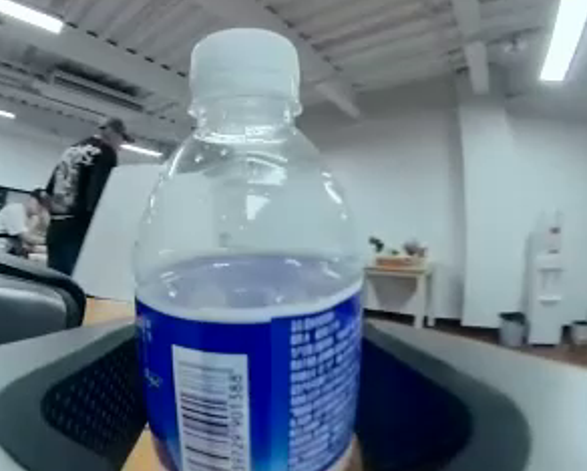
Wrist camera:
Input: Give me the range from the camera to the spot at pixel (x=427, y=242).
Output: approx. 3.6m
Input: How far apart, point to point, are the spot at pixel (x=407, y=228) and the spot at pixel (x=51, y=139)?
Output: approx. 5.6m
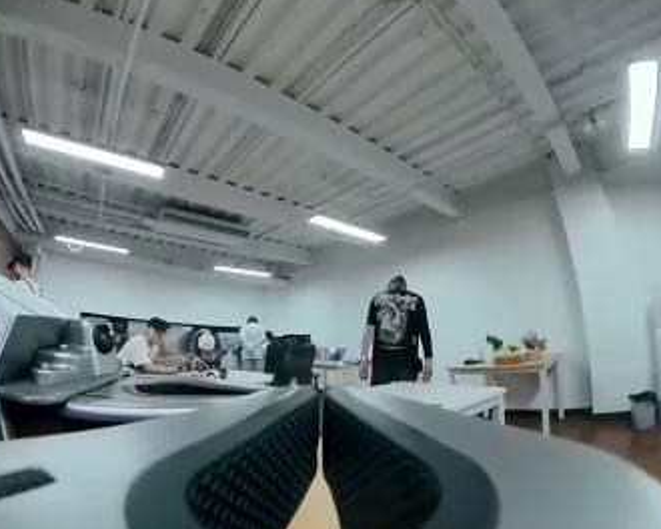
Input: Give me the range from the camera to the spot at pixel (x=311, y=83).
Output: approx. 2.1m
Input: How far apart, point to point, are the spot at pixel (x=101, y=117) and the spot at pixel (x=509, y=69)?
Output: approx. 3.4m
